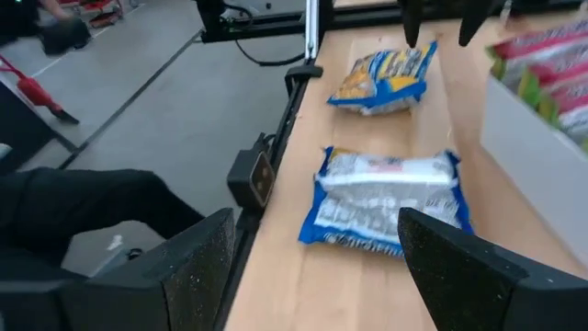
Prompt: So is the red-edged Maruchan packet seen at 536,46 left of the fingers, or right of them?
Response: Right.

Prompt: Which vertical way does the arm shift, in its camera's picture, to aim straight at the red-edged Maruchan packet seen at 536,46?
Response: Up.

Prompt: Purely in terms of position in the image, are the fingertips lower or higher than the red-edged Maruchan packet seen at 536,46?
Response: Lower.

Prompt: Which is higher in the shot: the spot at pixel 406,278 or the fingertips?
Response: The fingertips.

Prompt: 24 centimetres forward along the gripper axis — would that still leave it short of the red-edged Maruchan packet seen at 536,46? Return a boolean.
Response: False

